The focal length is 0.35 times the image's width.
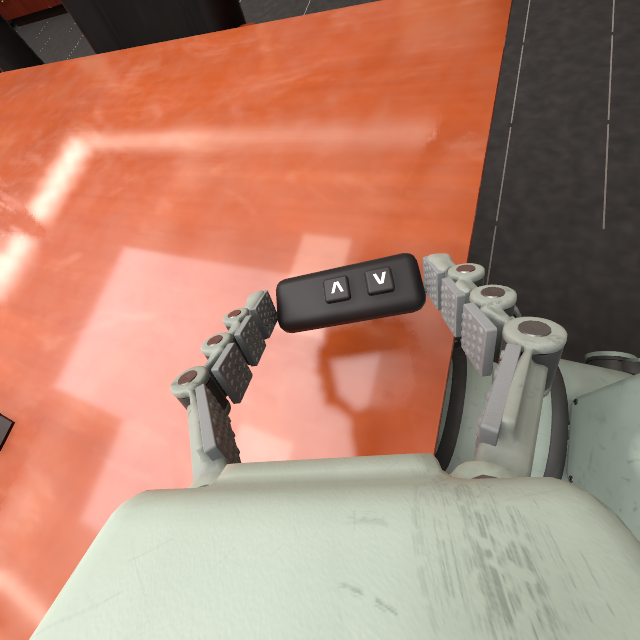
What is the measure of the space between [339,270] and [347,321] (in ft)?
0.109

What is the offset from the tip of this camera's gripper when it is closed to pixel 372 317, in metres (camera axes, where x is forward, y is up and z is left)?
(0.006, -0.012, -0.018)

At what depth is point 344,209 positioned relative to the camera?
266mm

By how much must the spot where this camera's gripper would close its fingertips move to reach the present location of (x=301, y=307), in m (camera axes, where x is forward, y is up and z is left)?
(0.011, -0.005, 0.026)

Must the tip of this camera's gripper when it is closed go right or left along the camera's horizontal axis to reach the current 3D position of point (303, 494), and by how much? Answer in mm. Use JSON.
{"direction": "left", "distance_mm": 17}

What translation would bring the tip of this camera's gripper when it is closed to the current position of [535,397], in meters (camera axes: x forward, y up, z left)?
(-0.084, -0.033, -0.042)

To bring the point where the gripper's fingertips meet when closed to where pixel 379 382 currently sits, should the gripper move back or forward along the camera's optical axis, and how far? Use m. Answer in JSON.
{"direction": "forward", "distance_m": 0.060}

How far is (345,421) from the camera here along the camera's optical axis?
0.207m

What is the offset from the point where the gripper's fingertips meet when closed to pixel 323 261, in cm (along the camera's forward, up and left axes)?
(10.6, 4.6, 1.1)

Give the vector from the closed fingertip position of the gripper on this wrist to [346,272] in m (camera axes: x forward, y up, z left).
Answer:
(0.010, 0.017, -0.003)

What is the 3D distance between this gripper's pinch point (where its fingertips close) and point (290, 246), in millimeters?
145

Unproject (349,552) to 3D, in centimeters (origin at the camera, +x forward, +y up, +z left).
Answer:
(3.3, -3.1, -0.4)

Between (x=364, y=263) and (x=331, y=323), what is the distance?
0.043 m

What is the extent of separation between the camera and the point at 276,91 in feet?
1.147

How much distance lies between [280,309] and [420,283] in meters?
0.088

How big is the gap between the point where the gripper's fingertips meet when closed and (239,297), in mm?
156

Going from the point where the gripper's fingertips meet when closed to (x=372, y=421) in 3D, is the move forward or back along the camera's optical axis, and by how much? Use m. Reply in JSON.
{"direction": "forward", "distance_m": 0.053}

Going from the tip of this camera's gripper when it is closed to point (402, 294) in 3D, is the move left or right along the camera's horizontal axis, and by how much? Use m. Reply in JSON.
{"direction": "right", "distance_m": 0.034}

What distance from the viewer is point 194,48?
1.442ft

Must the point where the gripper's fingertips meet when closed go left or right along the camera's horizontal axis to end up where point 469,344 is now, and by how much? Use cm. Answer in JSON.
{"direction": "right", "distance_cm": 4.4}
